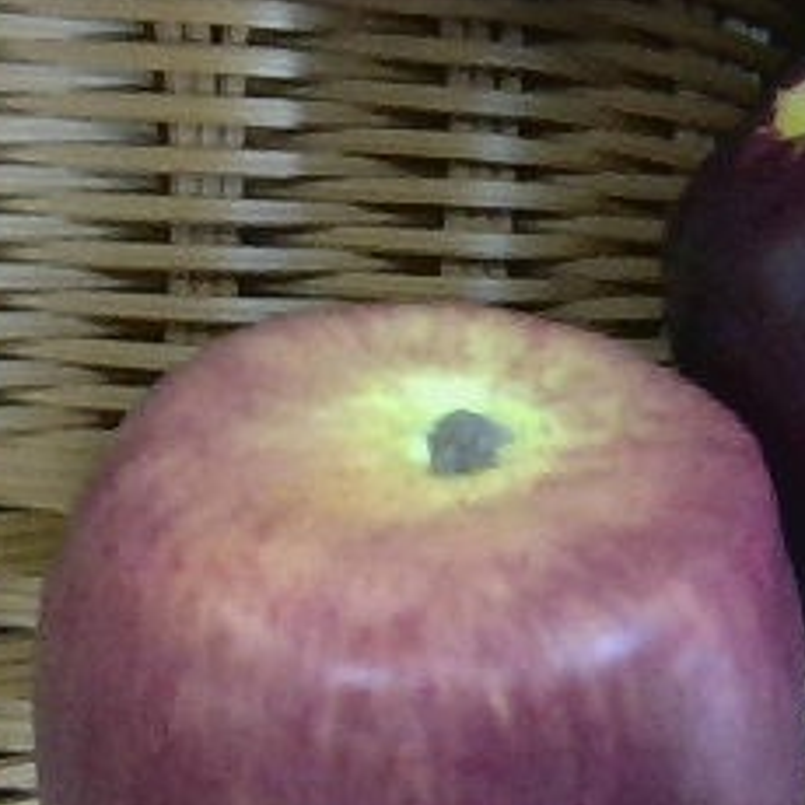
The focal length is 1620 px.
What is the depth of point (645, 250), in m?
0.205
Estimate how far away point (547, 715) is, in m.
0.130
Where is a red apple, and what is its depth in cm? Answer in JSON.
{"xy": [421, 677], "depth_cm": 13.1}
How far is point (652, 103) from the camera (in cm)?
19.8
